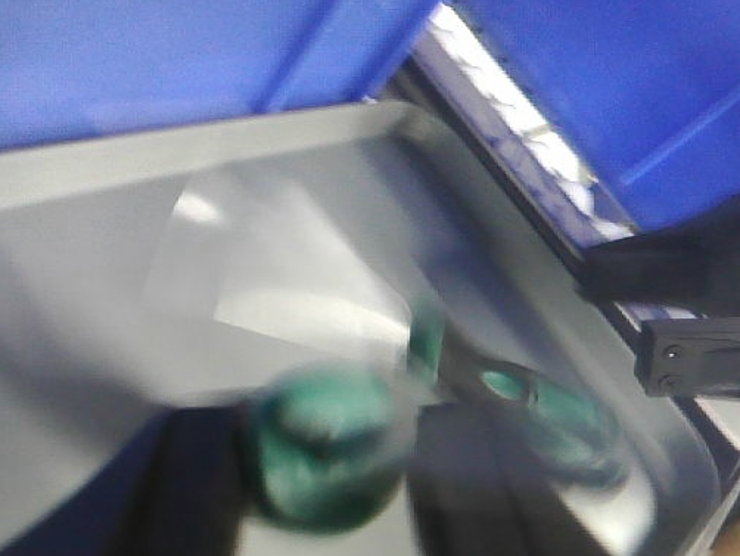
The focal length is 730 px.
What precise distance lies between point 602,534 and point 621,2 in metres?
0.333

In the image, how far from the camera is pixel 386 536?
0.254 m

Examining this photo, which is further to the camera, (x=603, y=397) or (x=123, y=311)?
(x=603, y=397)

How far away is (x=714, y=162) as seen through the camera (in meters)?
0.467

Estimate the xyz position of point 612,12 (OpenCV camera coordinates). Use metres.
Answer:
(0.156, -0.171, 0.479)

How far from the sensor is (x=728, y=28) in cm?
43.8

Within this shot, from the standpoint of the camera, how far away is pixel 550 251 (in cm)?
38.8

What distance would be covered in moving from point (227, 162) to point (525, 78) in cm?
29.5

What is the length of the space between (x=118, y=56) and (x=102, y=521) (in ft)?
0.686

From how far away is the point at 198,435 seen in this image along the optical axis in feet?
0.311

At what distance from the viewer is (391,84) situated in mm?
410

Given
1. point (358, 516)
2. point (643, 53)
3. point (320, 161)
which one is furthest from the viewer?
point (643, 53)

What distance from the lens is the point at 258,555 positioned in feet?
0.733

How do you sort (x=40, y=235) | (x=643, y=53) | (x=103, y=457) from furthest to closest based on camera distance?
(x=643, y=53) → (x=40, y=235) → (x=103, y=457)

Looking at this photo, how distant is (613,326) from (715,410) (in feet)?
0.213

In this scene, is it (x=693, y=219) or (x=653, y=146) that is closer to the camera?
(x=693, y=219)

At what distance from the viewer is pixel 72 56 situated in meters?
0.233

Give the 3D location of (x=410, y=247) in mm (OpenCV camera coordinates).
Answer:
(19, -15, 346)

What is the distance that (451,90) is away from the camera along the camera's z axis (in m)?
0.422

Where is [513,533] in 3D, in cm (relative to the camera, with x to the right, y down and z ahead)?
(1.5, 2.6, 7.6)

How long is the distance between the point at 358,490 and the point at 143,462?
38 mm

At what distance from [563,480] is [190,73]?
0.198 m

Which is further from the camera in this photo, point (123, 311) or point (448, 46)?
point (448, 46)
